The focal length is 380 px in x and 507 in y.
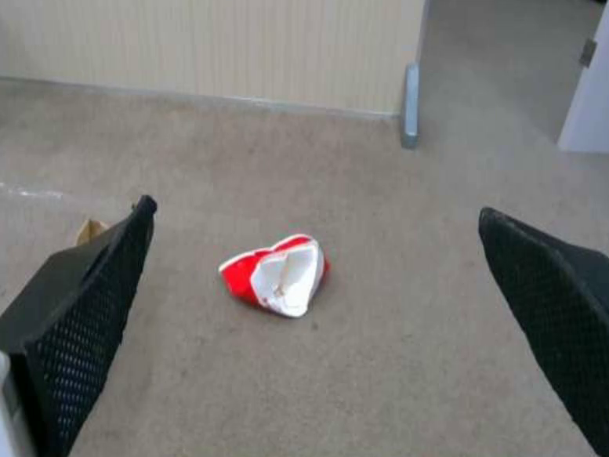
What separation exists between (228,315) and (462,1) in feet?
7.71

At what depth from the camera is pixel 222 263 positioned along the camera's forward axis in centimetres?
62.3

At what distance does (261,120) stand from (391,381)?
0.66 metres

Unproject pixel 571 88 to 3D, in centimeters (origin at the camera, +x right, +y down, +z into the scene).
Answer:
(91.1, -35.9, 134.0)

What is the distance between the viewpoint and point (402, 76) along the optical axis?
3.350 feet

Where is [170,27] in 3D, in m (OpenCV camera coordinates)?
(-0.350, -0.394, 0.991)

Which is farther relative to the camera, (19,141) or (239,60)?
(239,60)

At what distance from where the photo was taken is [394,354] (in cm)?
52.2

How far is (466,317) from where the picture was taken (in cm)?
57.7

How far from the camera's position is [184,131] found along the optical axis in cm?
93.0

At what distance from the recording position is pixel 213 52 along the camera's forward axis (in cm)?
101.4

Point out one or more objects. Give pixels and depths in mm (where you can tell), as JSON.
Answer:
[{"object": "paper bag", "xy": [91, 230]}, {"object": "carton", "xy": [276, 274], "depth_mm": 548}]

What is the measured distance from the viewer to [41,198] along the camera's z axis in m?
0.71

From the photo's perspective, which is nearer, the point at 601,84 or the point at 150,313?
the point at 150,313

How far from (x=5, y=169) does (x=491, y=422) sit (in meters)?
0.93

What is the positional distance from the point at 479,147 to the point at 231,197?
0.63 meters

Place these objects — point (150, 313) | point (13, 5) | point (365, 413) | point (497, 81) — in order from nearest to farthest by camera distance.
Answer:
point (365, 413) < point (150, 313) < point (13, 5) < point (497, 81)

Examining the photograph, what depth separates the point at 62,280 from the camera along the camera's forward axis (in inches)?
3.44
